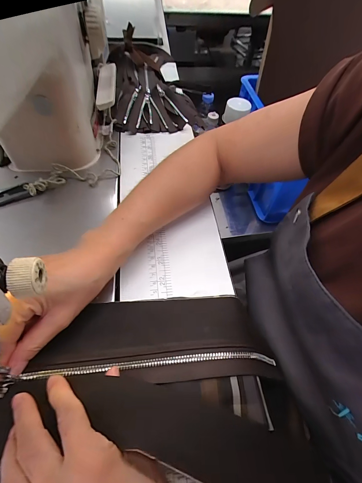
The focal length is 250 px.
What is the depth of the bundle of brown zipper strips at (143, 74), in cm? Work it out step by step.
Edge pixels: (129, 22), (130, 133)
Physical size ≈ 20.1 cm
Apparent size = sqrt((130 - 129)^2 + (133 - 22)^2) = 111 px
Distance from the camera = focal length * physical size / apparent size = 250 * 20.1 / 111 = 45.3 cm
